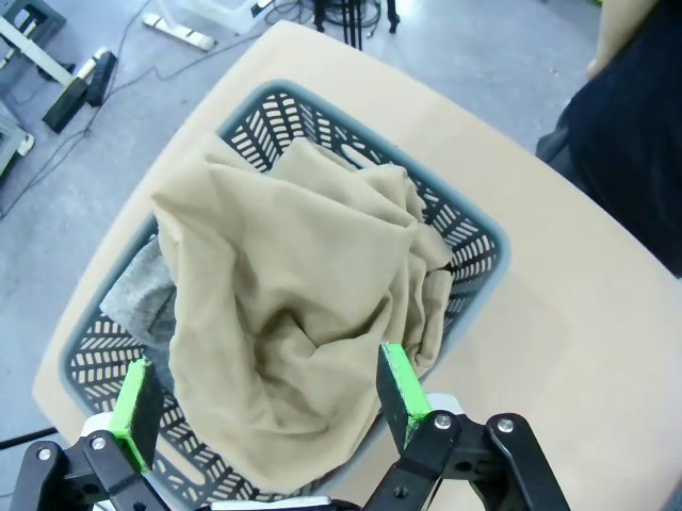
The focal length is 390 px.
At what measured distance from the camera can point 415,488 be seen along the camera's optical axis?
69 mm

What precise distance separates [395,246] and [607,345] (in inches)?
12.48

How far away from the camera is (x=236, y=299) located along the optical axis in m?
0.21

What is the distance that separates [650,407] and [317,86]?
546 mm

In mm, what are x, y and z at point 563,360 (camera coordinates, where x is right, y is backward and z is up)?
(231, -349, -100)

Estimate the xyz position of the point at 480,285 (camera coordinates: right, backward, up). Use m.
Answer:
(0.093, -0.250, -0.014)

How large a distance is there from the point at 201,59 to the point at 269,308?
1587 millimetres

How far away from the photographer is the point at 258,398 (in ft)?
0.70

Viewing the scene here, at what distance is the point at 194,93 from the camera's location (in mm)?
1381

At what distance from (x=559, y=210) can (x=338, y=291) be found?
29.9 cm

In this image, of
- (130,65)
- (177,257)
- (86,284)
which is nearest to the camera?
(177,257)

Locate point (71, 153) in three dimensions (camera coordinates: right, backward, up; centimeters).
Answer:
(-119.5, -137.6, 49.2)

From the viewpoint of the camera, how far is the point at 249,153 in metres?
0.31

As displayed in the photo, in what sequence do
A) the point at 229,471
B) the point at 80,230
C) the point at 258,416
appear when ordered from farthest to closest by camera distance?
the point at 80,230, the point at 229,471, the point at 258,416

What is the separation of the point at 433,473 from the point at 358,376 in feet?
0.45

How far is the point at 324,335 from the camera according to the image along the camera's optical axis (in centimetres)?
21.6

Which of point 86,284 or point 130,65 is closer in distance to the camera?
point 86,284

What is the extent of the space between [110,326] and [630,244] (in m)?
0.54

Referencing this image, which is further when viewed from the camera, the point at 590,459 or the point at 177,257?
the point at 590,459

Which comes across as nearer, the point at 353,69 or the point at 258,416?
the point at 258,416

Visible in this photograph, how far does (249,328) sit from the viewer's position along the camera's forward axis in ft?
0.71

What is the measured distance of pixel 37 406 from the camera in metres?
1.24

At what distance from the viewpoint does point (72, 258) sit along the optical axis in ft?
4.29
